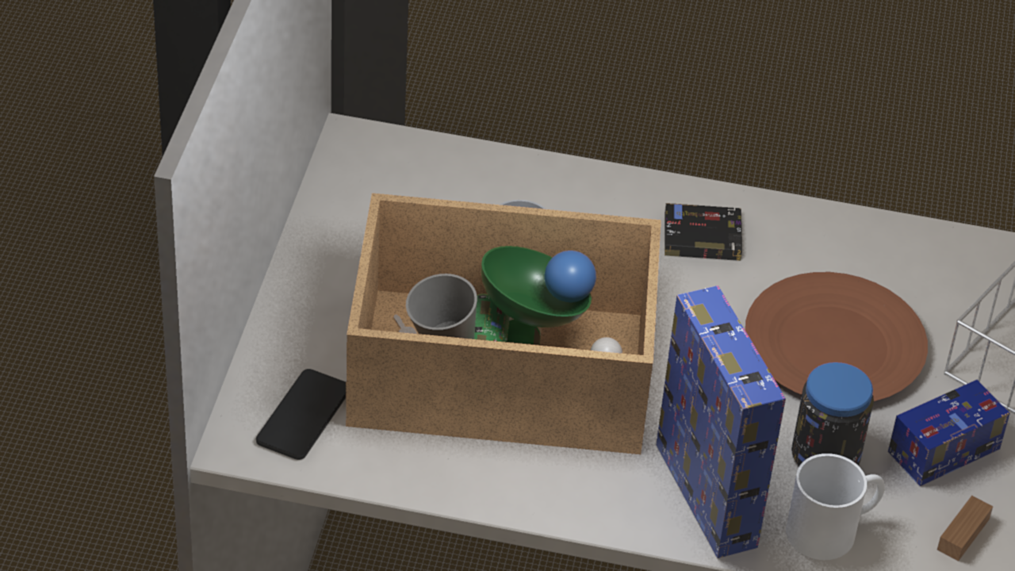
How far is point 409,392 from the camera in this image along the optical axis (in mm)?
3227

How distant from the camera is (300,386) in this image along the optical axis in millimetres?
3315

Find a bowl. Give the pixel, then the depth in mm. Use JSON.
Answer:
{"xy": [526, 288], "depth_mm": 3341}

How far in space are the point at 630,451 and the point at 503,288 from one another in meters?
0.270

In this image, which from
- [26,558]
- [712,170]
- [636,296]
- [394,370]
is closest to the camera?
[394,370]

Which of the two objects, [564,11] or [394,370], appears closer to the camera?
[394,370]

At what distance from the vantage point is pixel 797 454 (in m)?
3.258

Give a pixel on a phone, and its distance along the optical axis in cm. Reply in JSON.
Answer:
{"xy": [303, 414], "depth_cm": 328.1}

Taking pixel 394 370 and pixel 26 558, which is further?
pixel 26 558

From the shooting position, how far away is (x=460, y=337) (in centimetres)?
320.9

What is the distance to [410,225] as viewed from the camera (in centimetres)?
336.5

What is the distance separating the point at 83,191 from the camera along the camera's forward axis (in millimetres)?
4871

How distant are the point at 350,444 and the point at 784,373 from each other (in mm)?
583

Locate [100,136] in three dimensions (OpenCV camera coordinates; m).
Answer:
(-0.794, -0.290, 4.983)

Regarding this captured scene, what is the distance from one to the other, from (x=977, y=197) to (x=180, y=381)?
7.623 ft

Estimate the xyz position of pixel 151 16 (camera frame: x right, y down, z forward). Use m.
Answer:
(-0.732, -0.553, 5.253)

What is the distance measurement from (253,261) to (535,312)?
0.407 m

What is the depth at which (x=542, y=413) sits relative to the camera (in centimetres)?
323.4

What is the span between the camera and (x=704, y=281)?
11.498 ft
